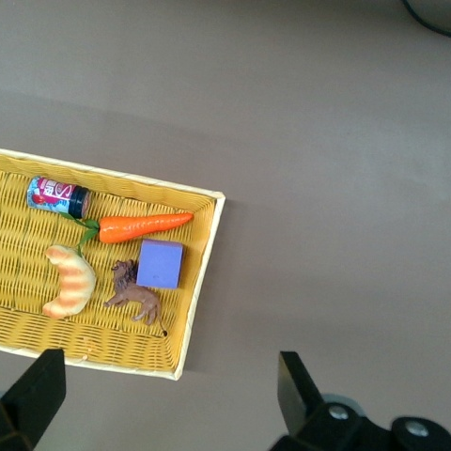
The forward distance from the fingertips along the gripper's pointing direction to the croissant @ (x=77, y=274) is 38 cm.
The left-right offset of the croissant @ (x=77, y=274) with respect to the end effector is 17 cm to the left.
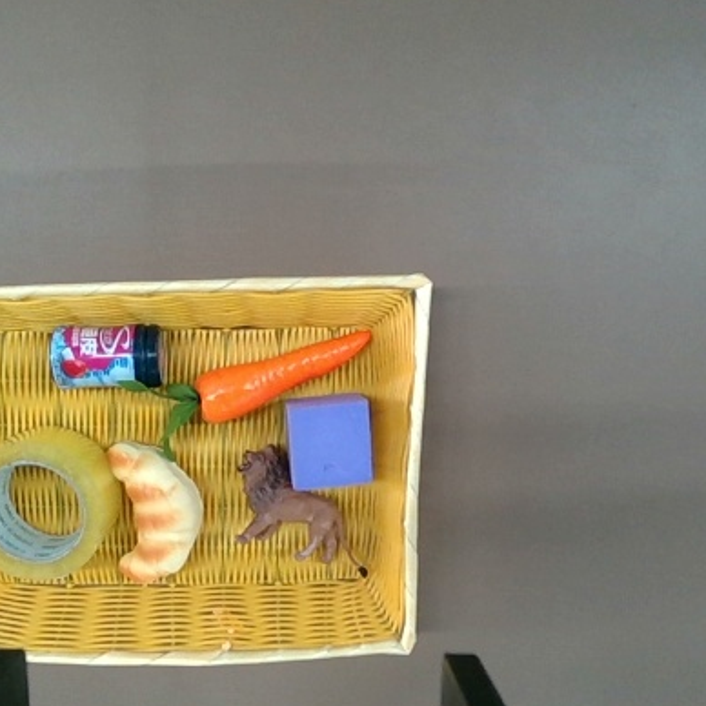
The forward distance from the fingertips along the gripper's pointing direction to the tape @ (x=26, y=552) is 38 cm.
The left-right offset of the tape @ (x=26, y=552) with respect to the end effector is 19 cm to the left.
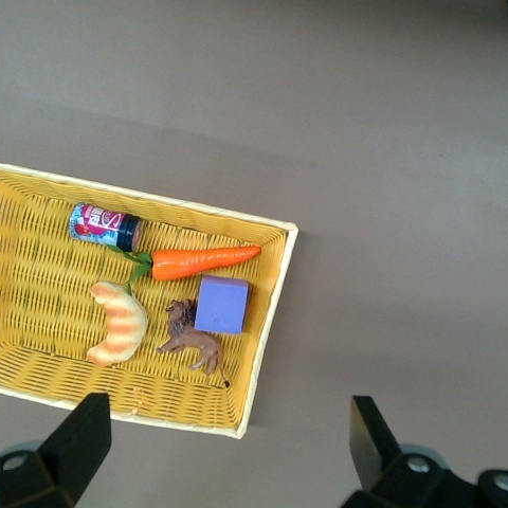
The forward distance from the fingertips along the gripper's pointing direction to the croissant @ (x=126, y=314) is 36 cm.
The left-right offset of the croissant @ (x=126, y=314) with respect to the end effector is 16 cm to the left.
